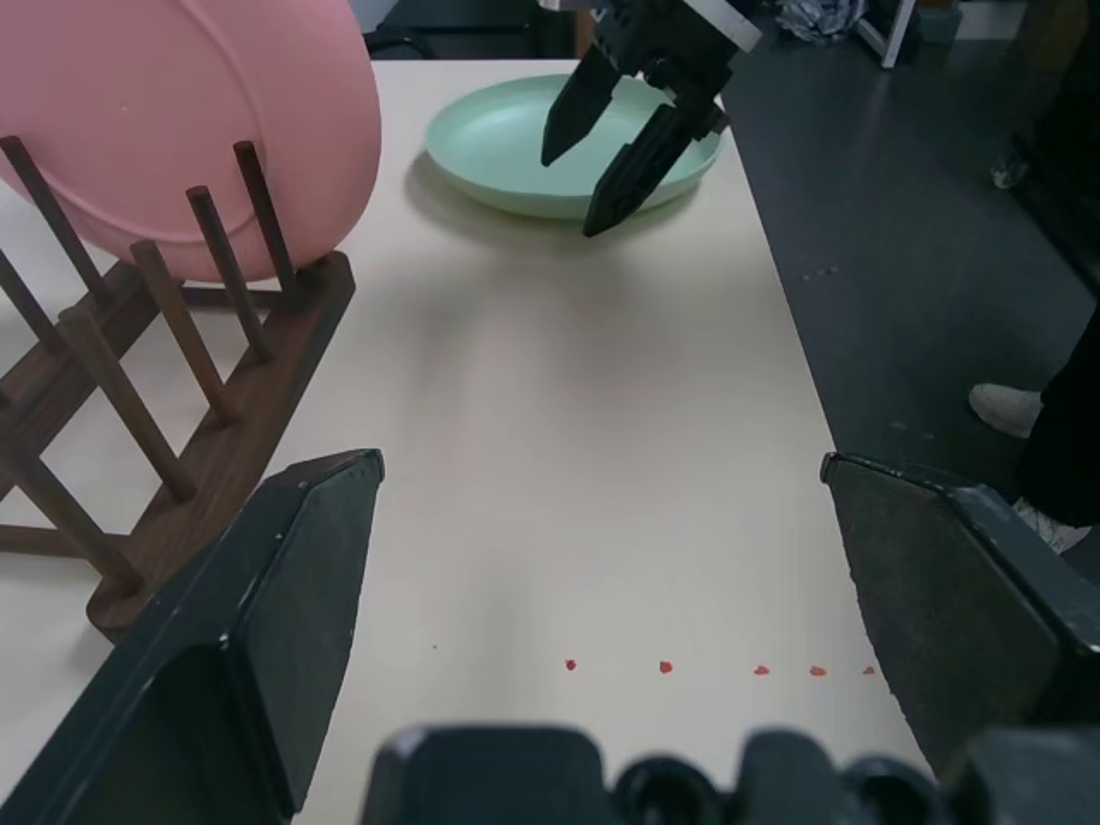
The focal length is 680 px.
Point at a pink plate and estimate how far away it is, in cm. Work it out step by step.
Location: (128, 95)
Edge pixels: (23, 140), (378, 140)
Size in the image = 378 - 23 = 355 px
Physical size: about 14.5 cm
Depth = focal length * physical size / size in the image = 680 * 14.5 / 355 = 27.8 cm
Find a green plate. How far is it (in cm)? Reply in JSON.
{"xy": [487, 136], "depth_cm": 46.9}
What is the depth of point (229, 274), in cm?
25.9
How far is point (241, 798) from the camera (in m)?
0.06
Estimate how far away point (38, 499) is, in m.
0.17
